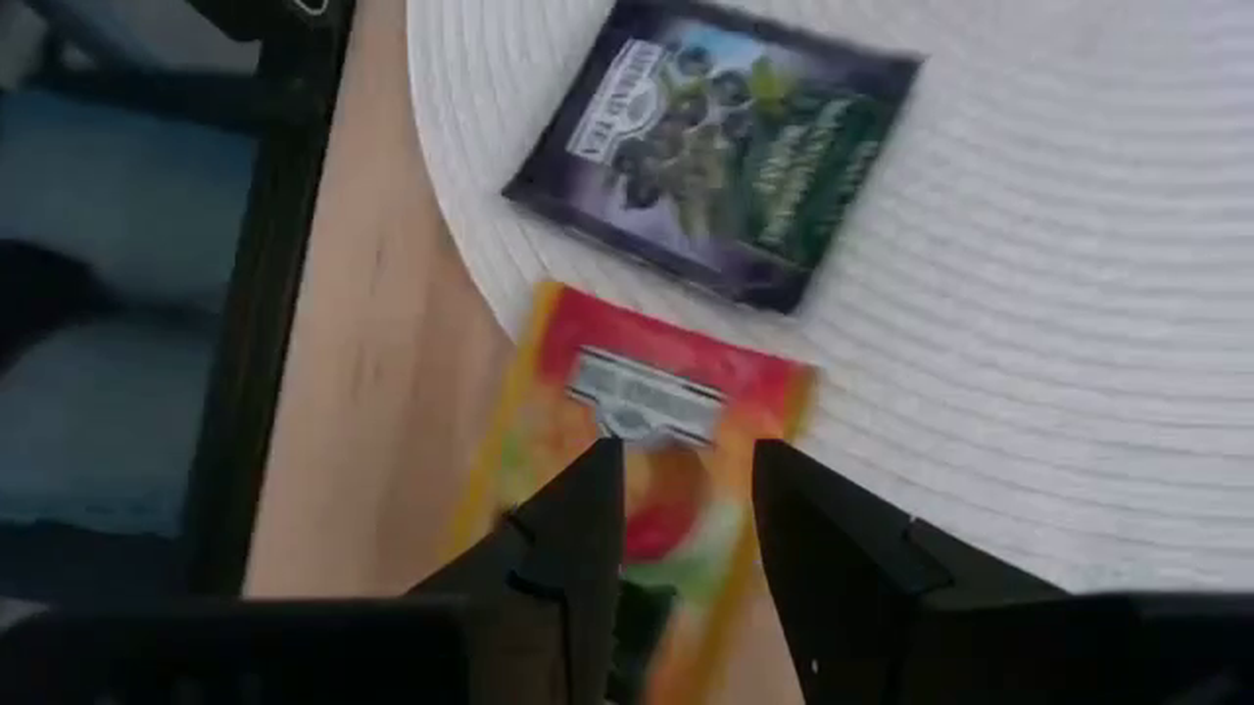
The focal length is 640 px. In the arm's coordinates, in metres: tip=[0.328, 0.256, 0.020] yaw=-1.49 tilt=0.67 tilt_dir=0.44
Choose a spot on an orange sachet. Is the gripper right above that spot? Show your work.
Orange sachet: at (637, 441)
Spot straight below the gripper: (715, 470)
Gap right in the picture ≈ -0.016 m
Gap up in the picture ≈ 0.006 m
Picture right, in the arm's axes = (cos(yaw), sin(yaw)) = (cos(-1.49), sin(-1.49)) = (0.081, -0.997)
Picture up, in the arm's axes = (-sin(yaw), cos(yaw)) = (0.997, 0.081)
Move = gap right * picture right + gap up * picture up = -0.016 * (0.081, -0.997) + 0.006 * (0.997, 0.081) = (0.005, 0.016) m
New position = tip + move = (0.328, 0.256) + (0.005, 0.016) = (0.333, 0.272) m
Distance to move = sqrt(0.005^2 + 0.016^2) = 0.017 m
Lined up (within 0.02 m)? 0.017 < 0.02, so yes
